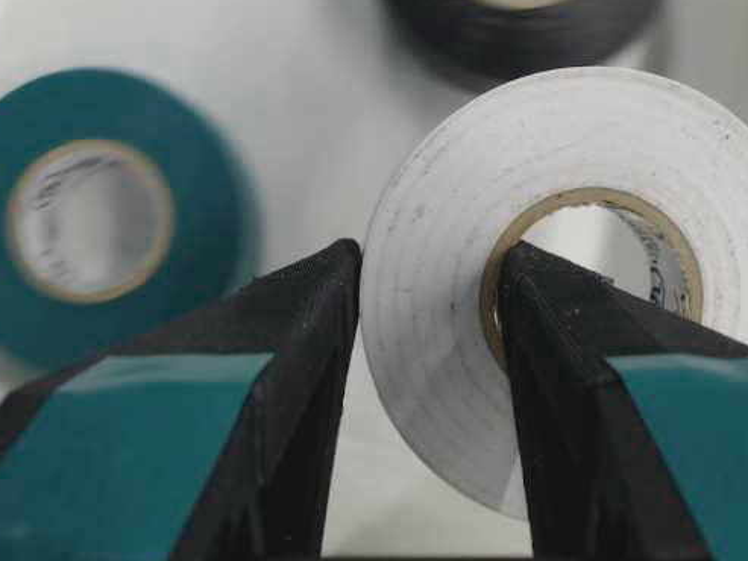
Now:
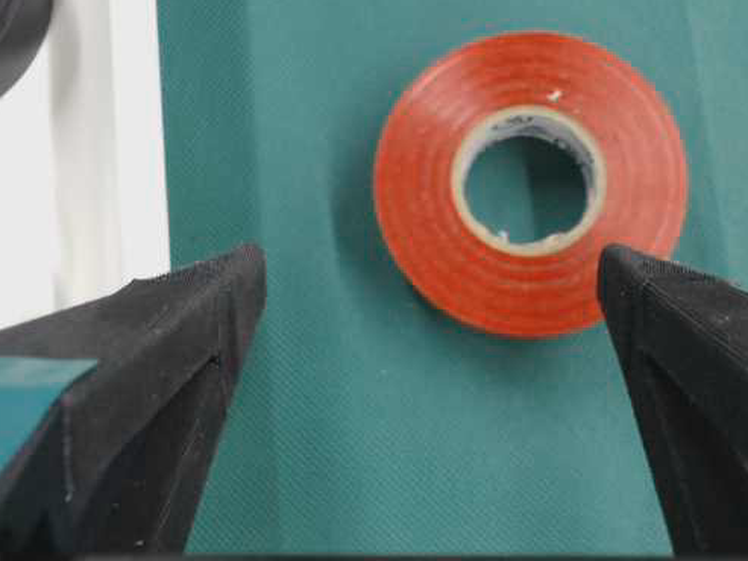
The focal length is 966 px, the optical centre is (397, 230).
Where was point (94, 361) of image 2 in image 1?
on the gripper
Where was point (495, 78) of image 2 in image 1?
out of view
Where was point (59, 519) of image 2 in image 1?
on the gripper
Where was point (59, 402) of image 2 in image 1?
on the gripper
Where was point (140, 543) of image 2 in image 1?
on the gripper
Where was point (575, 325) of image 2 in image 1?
out of view
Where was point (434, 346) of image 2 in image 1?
out of view
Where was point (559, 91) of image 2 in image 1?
out of view
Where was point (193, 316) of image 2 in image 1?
on the gripper
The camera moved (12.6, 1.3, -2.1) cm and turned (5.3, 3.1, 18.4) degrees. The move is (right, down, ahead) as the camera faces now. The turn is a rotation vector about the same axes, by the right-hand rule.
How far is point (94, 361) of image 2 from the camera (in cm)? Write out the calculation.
Match in image 1: it moves with the camera, so can't triangulate
Depth by eye ≈ 10.7 cm
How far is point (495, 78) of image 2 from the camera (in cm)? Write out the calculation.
Match in image 1: out of view, so can't triangulate
Depth by eye ≈ 23.2 cm
